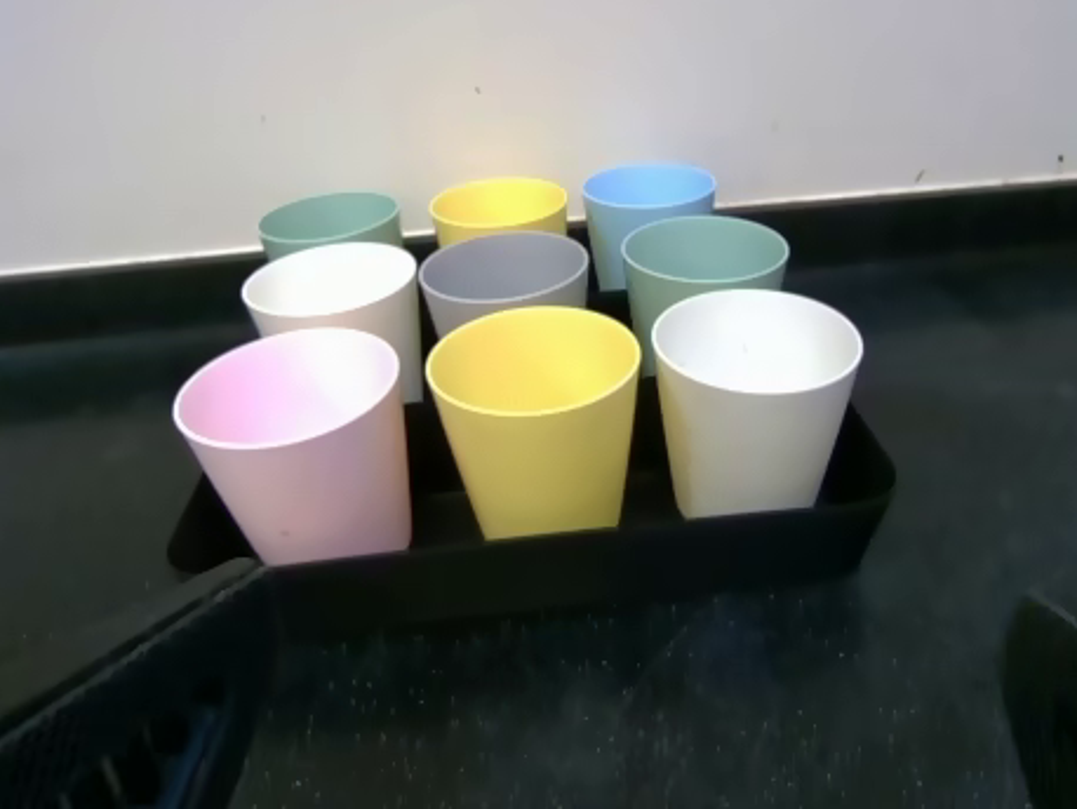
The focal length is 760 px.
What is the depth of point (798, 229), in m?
0.49
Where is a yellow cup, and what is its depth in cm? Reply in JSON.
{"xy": [534, 365], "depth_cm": 30.1}
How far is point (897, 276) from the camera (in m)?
0.50
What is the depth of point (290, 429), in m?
0.30
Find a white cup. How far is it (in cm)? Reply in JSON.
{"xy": [760, 349], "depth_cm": 30.2}
